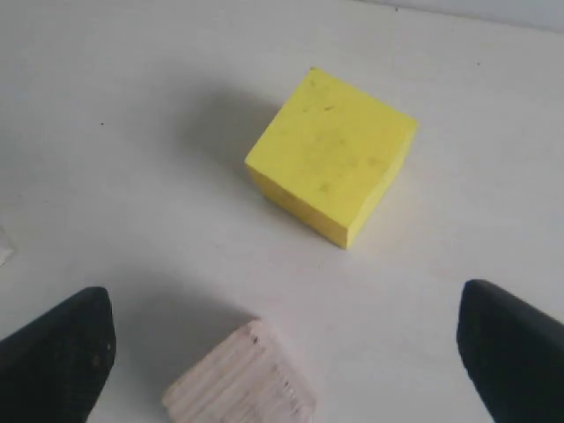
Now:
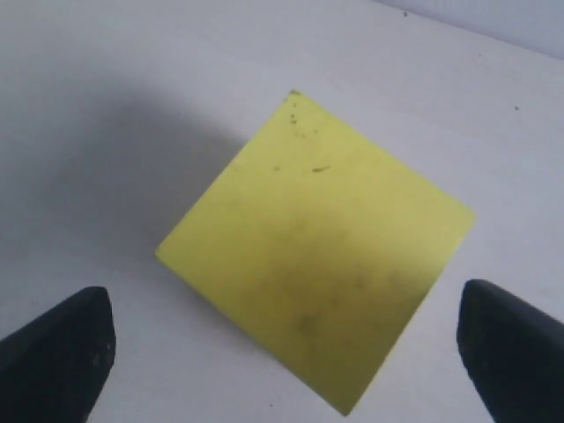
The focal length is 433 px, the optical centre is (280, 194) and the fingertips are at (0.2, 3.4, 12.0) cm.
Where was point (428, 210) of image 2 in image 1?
[390, 122]
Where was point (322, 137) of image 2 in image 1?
[330, 91]
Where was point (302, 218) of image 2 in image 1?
[320, 135]
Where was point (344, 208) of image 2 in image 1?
[343, 127]
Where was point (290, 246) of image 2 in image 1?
[314, 150]
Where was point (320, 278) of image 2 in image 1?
[331, 164]
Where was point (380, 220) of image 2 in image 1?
[363, 131]
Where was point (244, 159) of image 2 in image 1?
[287, 107]
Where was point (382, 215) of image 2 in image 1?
[364, 128]
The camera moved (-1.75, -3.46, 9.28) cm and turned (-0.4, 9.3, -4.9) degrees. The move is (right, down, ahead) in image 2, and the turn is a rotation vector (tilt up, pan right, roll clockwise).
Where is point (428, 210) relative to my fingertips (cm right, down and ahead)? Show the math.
Match in image 1: (390, 122)
Lens distortion: small
With the camera's turn undone = (390, 122) rotated by (0.4, -9.3, 4.9) degrees = (323, 127)
Parallax in x = 323 - 428 = -105 px
Pixels from centre = 323 - 280 = 43 px
Depth = (focal length * move right - pixels from centre * move ahead) / parallax = (433 * (-1.75) - 43 * 9.28) / (-105) = (-757.75 - 399.04) / (-105) = -1156.79 / (-105) = 11.0 cm
Right of the camera = (x - centre x) * depth / focal length = (428 - 280) * 11.0 / 433 = 3.8 cm
Down from the camera = (y - centre y) * depth / focal length = (210 - 194) * 11.0 / 433 = 0.4 cm
From the fingertips = (right, down, depth) - fingertips = (3.8, 0.4, 11.0) - (0.2, 3.4, 12.0) = (3.6, -3.0, -1.0) cm
If I closed now, would that point be between the fingertips? no
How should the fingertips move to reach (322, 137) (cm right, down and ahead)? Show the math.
Match in image 1: (330, 91)
Lens distortion: small
With the camera's turn undone = (330, 91) rotated by (0.4, -9.3, 4.9) degrees = (268, 90)
Parallax in x = 268 - 322 = -54 px
Pixels from centre = 268 - 280 = -12 px
Depth = (focal length * move right - pixels from centre * move ahead) / parallax = (433 * (-1.75) - (-12) * 9.28) / (-54) = (-757.75 - (-111.36)) / (-54) = -646.39 / (-54) = 12.0 cm
Right of the camera = (x - centre x) * depth / focal length = (322 - 280) * 12.0 / 433 = 1.2 cm
Down from the camera = (y - centre y) * depth / focal length = (137 - 194) * 12.0 / 433 = -1.6 cm
From the fingertips = (right, down, depth) - fingertips = (1.2, -1.6, 12.0) - (0.2, 3.4, 12.0) = (1.0, -5.0, 0.0) cm
If I closed now, would that point be between the fingertips? no
